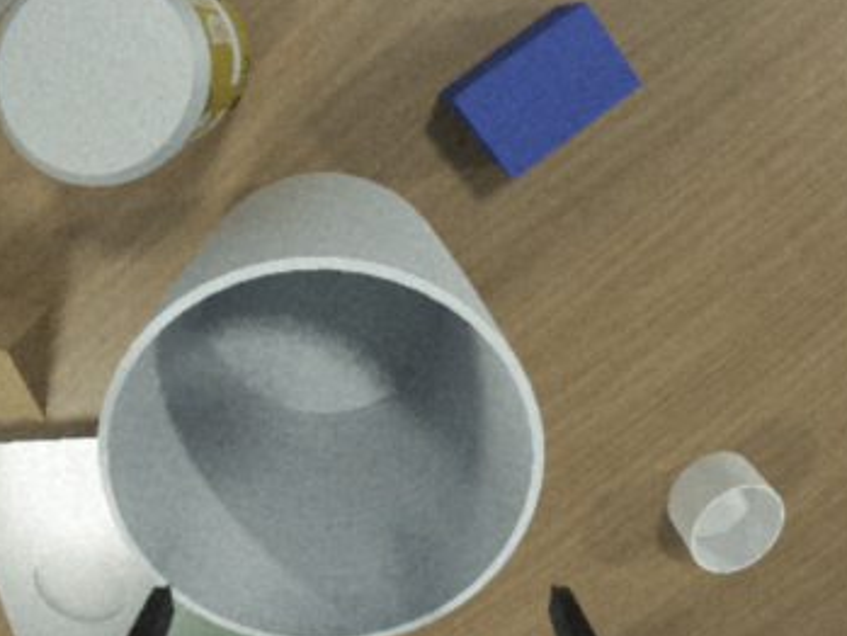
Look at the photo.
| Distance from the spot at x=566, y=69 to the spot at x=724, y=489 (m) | 0.220 |
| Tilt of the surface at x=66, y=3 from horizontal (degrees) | 0 |
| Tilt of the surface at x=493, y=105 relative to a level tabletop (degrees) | 0 |
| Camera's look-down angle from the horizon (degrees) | 69 |
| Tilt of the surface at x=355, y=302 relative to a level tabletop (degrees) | 0 |
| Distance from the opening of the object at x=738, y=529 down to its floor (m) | 0.032 |
